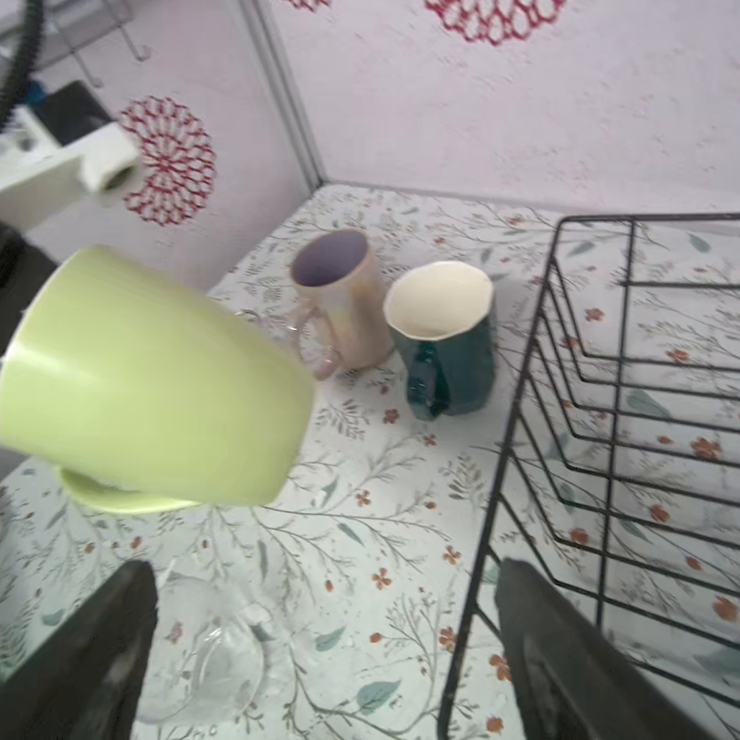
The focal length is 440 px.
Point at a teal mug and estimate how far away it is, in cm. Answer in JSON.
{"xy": [440, 304], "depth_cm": 35.9}
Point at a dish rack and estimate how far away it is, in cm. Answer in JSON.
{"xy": [730, 485], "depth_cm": 29.5}
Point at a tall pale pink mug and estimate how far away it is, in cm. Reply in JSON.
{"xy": [330, 257], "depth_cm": 47.5}
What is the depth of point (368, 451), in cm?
41.1
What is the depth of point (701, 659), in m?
0.25
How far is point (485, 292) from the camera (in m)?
0.34
